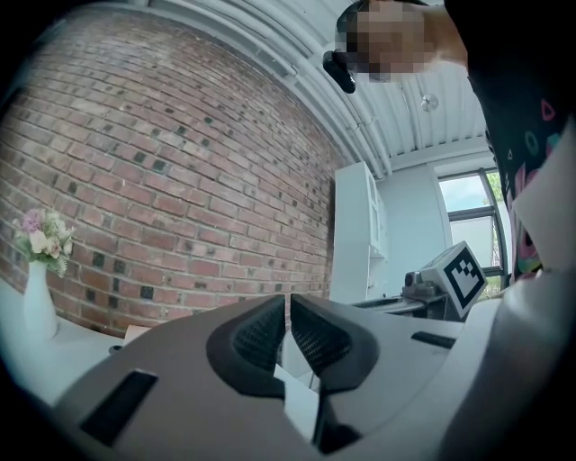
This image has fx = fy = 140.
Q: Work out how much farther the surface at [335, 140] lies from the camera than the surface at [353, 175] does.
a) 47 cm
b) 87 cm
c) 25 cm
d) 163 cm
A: a
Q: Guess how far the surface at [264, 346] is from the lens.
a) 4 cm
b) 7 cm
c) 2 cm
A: b
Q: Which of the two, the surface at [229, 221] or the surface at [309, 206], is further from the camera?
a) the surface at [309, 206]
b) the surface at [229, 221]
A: a
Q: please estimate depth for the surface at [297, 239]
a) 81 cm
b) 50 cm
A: a
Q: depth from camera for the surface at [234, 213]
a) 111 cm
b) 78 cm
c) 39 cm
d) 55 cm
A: d
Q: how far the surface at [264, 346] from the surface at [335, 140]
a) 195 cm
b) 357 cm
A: a
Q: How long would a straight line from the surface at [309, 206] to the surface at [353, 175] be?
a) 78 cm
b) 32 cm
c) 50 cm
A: c
